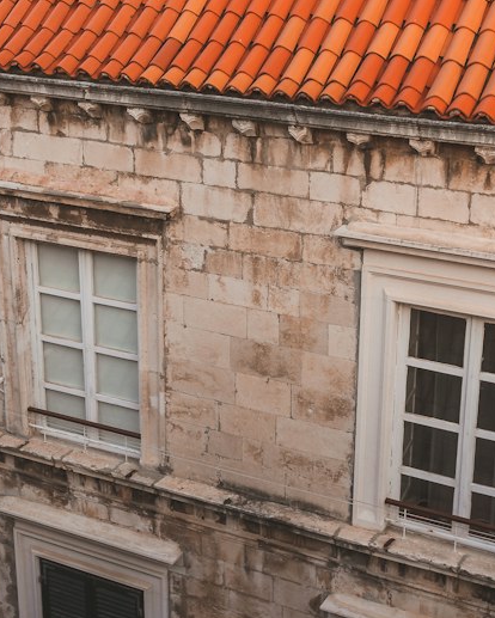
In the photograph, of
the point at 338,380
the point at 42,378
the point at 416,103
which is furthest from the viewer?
the point at 42,378

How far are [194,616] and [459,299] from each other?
3.78 m

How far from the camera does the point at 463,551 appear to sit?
8.14 m

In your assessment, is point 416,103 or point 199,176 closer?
point 416,103

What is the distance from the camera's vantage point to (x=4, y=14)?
29.0ft

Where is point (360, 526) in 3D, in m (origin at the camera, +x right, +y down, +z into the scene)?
(0.86, 1.64, 8.40)

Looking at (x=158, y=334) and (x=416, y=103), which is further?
(x=158, y=334)

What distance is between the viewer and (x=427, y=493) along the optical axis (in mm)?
8321

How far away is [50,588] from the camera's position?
10103 mm

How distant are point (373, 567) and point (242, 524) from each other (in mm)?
1113

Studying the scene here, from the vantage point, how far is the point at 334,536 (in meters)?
8.39

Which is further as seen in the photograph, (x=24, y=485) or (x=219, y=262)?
(x=24, y=485)

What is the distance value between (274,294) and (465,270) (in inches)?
58.5

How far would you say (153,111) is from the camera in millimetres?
8073

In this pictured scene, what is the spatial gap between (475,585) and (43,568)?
4.09m

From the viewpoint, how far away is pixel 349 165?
24.7ft

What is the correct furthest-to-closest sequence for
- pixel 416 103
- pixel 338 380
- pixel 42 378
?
pixel 42 378 > pixel 338 380 > pixel 416 103

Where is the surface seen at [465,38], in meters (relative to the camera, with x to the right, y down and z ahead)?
(1.44, -1.79, 7.16)

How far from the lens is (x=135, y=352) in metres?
9.10

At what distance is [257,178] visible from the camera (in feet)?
25.9

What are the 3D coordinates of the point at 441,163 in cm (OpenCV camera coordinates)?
(129, -97, 720)

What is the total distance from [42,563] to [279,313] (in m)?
3.66

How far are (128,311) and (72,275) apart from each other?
607 millimetres
